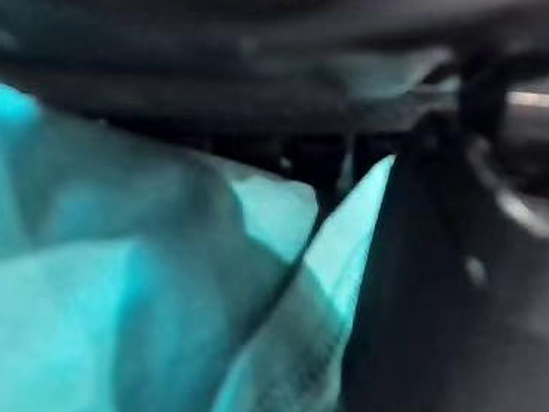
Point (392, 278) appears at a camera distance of 62 mm.
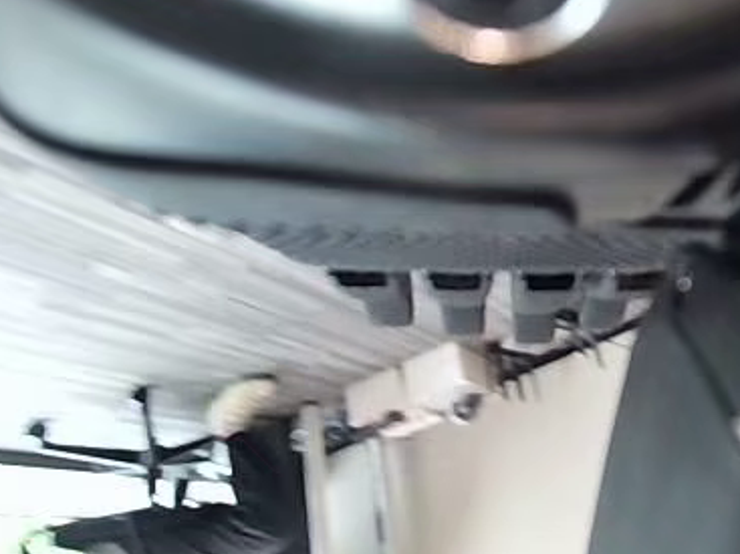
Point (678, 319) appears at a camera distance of 58 mm.
